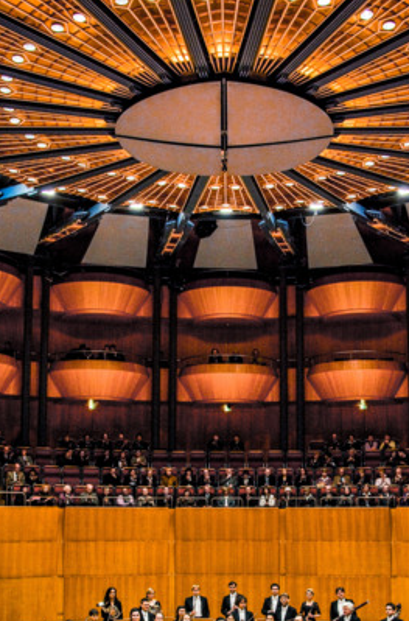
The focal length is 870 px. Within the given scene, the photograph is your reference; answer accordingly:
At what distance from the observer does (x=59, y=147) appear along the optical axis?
14.8 meters

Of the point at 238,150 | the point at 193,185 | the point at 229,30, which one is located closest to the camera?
the point at 229,30

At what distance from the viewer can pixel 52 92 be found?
41.8 feet

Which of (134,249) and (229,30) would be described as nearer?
(229,30)

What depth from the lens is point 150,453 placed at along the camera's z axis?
22068mm

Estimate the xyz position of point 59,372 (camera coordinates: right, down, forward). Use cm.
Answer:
(-381, 166, 2309)

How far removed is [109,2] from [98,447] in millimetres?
13662

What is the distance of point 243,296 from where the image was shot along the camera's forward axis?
23158 mm

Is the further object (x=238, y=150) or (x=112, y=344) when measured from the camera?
(x=112, y=344)

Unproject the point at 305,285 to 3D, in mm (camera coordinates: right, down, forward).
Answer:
(2745, -657, 23784)

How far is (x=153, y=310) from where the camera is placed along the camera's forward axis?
2375 cm

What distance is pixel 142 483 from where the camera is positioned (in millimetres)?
19503

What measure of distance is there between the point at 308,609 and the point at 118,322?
13659 millimetres

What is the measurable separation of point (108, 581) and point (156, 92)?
389 inches

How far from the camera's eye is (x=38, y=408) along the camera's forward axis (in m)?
23.1

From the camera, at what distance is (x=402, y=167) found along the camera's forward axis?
52.2 ft

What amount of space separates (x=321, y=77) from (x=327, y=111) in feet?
3.31

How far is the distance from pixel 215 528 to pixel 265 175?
285 inches

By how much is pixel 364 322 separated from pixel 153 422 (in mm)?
6439

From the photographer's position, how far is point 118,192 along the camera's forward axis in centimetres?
1770

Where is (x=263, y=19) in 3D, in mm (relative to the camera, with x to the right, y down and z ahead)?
(714, -3463, 10818)

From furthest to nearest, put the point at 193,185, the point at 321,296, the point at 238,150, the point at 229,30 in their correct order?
the point at 321,296 > the point at 193,185 > the point at 238,150 > the point at 229,30

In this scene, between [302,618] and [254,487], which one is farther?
[254,487]
